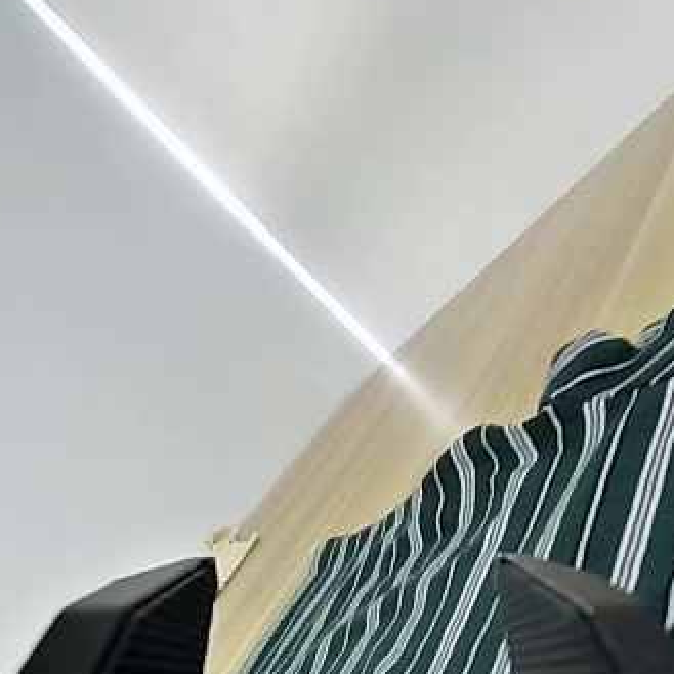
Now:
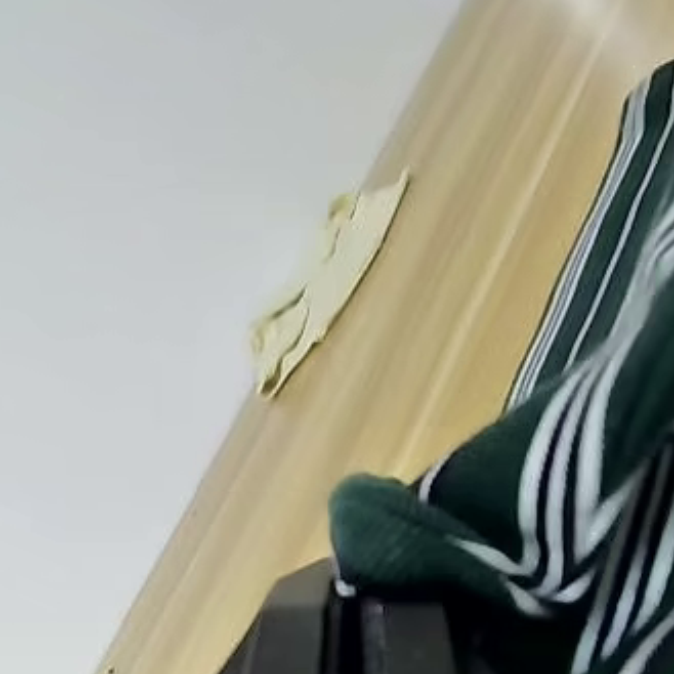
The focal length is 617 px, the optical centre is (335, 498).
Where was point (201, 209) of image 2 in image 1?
[40, 521]
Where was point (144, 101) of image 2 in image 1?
[13, 441]
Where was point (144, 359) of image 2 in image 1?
out of view
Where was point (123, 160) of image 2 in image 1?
out of view
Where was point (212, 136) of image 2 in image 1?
[64, 469]
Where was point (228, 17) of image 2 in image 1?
[98, 393]
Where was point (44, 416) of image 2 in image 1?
out of view
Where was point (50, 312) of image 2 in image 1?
out of view
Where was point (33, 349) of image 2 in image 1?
out of view
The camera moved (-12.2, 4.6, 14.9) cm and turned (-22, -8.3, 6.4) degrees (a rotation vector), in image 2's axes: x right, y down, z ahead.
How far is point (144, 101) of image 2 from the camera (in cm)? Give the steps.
In image 1: (13, 441)
Lens distortion: small
Without the rotation = (13, 441) rotated by (22, 8.3, -6.4) degrees = (76, 228)
Disparity in y = 228 - 101 = 127 px
Pixels from centre = 228 - 498 = -270 px
Depth = (focal length * move down - pixels from centre * move ahead) / disparity = (617 * 4.6 - (-270) * 14.9) / 127 = (2838.2 - (-4023)) / 127 = 6861.2 / 127 = 54.0 cm
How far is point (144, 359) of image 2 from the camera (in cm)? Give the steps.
In image 1: out of view, so can't triangulate
Depth ~ 55.8 cm
